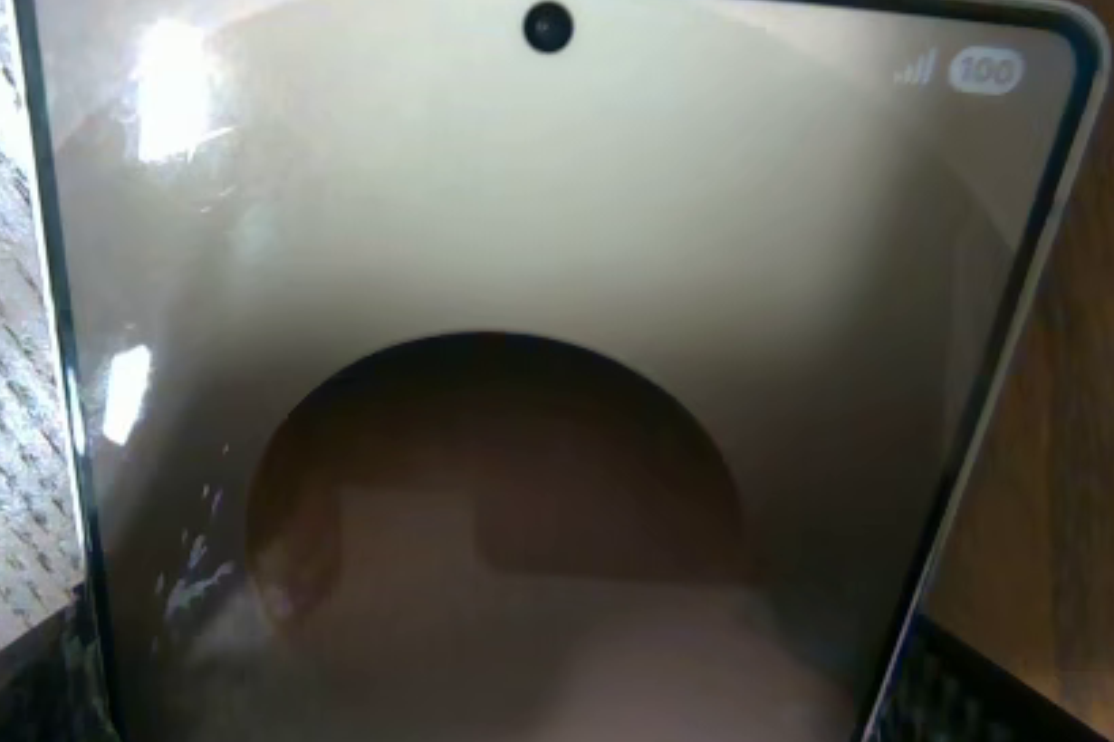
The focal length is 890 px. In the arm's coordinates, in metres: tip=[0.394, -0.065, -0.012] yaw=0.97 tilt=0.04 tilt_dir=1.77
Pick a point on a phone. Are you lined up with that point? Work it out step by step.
Phone: pixel (550, 232)
Spot straight below the gripper: (503, 655)
Error right in the image ~ 0.004 m
Error up in the image ~ 0.047 m
Image right, in the arm's axes = (cos(yaw), sin(yaw)) = (cos(0.97), sin(0.97)) = (0.565, 0.825)
Image up, in the arm's axes = (-sin(yaw), cos(yaw)) = (-0.825, 0.565)
Move = error right * image right + error up * image up = 0.004 * (0.565, 0.825) + 0.047 * (-0.825, 0.565) = (-0.037, 0.030) m
New position = tip + move = (0.394, -0.065) + (-0.037, 0.030) = (0.357, -0.035) m
Length of the move = sqrt((-0.037)**2 + 0.030**2) = 0.048 m
Lined up (within 0.02 m)? 0.048 >= 0.02, so no
